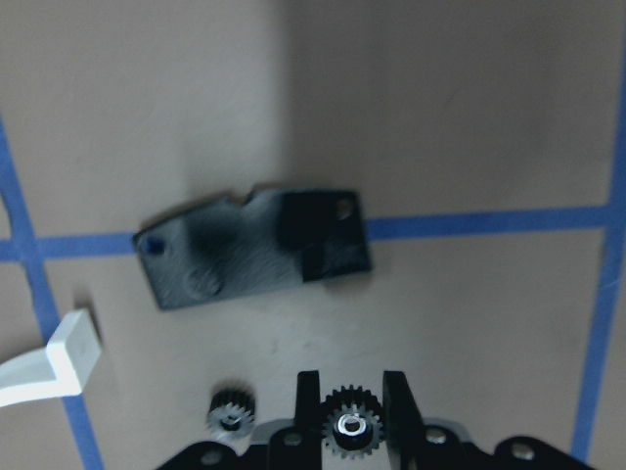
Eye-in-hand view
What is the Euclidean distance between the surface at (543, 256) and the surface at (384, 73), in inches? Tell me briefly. About 4.0 in, straight-line.
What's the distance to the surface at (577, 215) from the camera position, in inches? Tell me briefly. Maybe 7.4 in.
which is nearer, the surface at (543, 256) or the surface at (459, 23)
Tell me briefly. The surface at (459, 23) sits closer.
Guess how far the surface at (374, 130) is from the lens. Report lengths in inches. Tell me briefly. 6.8 in, roughly.
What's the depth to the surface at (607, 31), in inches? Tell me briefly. That's 6.4 in.
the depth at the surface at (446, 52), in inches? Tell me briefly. About 6.5 in.
